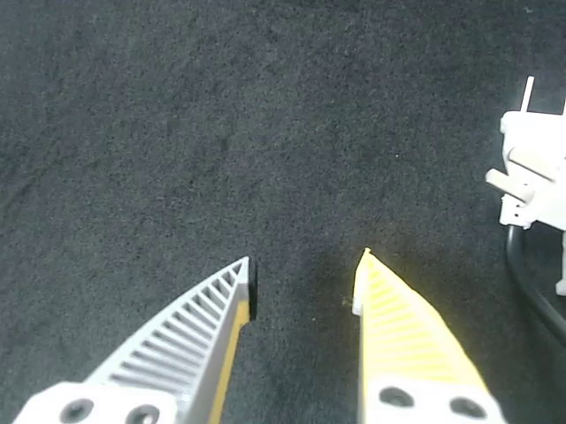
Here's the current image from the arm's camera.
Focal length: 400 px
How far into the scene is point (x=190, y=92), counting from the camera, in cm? ~17.7 centimeters.
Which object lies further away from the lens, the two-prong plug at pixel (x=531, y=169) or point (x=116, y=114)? Point (x=116, y=114).
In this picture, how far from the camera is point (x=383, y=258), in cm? ~15.0 centimeters.
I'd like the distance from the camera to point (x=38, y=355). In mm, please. ~166 millimeters.
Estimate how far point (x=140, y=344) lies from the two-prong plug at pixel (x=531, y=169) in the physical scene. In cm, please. ~13.2 centimeters.
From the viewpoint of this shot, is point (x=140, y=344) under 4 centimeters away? Nope.
